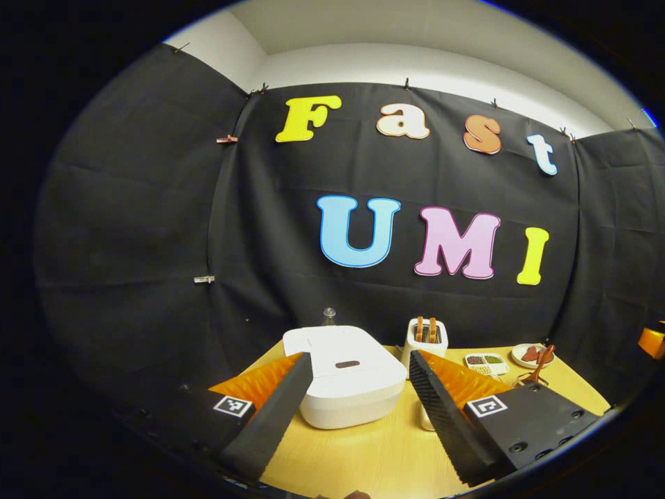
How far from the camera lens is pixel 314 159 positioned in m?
0.875

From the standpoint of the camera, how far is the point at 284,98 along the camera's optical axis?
91.2cm

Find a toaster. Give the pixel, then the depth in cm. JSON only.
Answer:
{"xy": [428, 335], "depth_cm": 55.2}

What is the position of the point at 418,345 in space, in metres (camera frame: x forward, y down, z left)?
(0.516, 0.297, -0.228)

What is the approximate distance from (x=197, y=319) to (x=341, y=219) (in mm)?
799

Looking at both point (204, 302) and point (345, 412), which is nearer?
point (345, 412)

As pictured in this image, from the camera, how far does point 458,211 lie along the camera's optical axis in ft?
2.492

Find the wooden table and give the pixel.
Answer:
(363, 457)

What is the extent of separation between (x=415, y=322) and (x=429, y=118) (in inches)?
38.42

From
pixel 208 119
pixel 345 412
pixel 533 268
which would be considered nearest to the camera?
pixel 345 412

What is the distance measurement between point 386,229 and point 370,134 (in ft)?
1.563

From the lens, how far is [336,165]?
86.0 centimetres

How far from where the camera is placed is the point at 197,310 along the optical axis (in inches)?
31.74

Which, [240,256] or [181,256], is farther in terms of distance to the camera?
[240,256]

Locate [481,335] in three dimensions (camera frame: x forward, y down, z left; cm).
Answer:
(70.1, 40.5, -60.5)

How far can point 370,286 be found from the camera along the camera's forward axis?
32.72 inches

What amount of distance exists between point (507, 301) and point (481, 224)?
1.298 feet

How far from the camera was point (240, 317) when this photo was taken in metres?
0.918

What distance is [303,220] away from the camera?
0.897m
